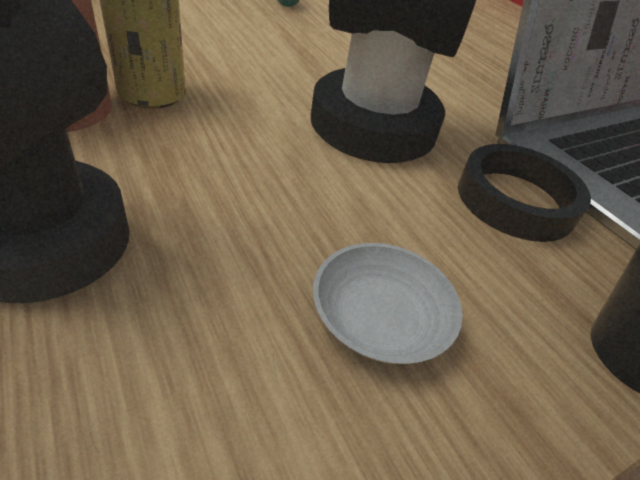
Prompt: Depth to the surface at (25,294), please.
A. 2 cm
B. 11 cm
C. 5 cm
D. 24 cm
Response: D

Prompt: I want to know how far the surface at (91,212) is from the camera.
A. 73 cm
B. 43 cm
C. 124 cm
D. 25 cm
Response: D

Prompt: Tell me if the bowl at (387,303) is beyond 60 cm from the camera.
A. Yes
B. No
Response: B

